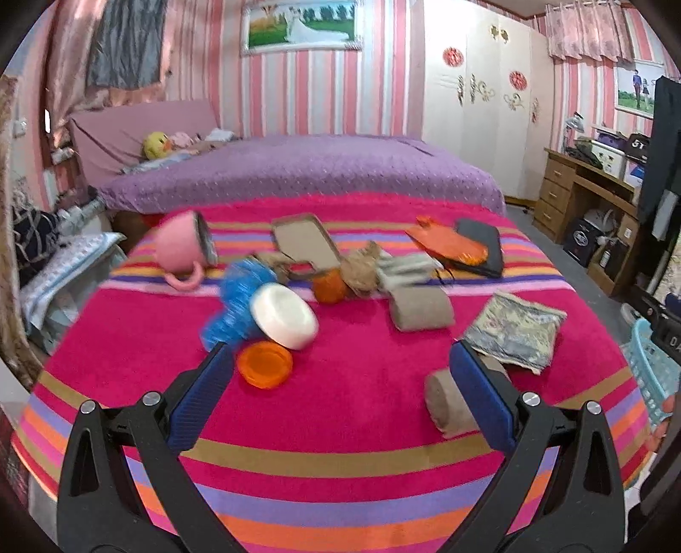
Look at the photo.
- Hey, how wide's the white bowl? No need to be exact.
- 61 mm
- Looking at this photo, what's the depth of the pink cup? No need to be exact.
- 273 mm
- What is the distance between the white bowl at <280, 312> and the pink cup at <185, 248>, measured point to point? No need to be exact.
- 161 mm
